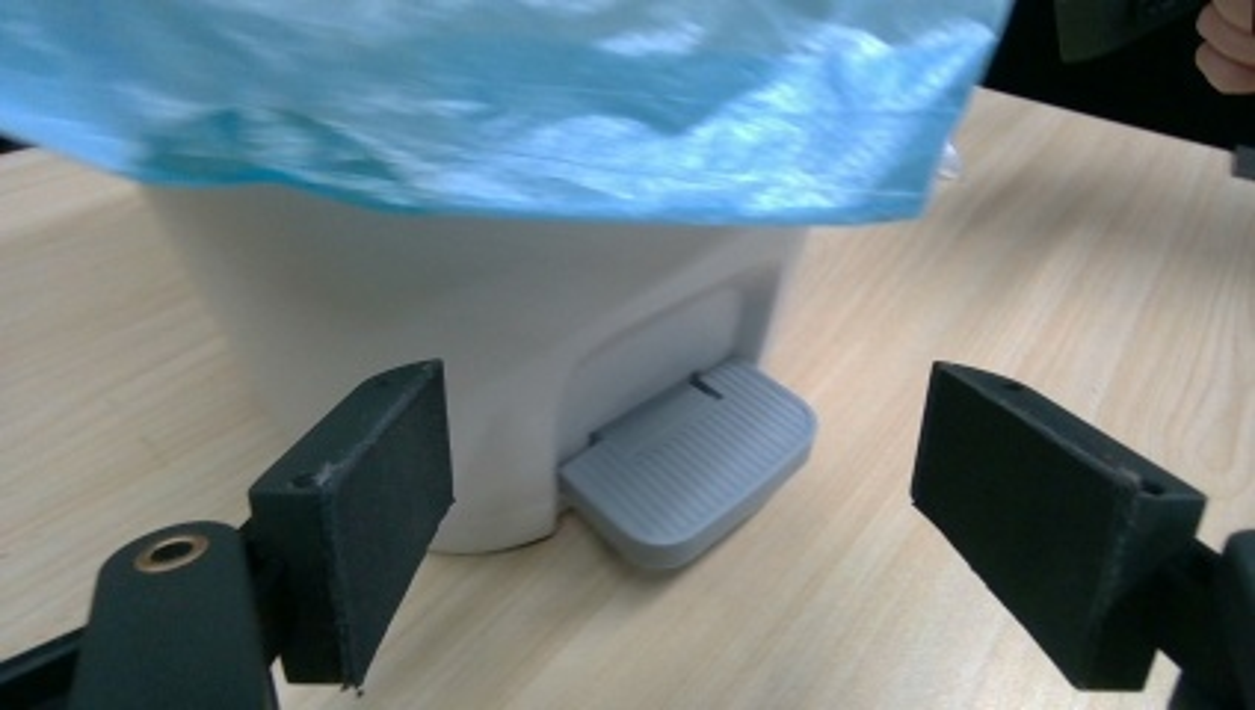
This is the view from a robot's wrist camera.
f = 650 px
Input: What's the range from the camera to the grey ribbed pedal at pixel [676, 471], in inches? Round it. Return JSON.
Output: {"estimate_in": 7}
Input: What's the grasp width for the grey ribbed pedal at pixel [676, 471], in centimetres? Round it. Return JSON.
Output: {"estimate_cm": 4}
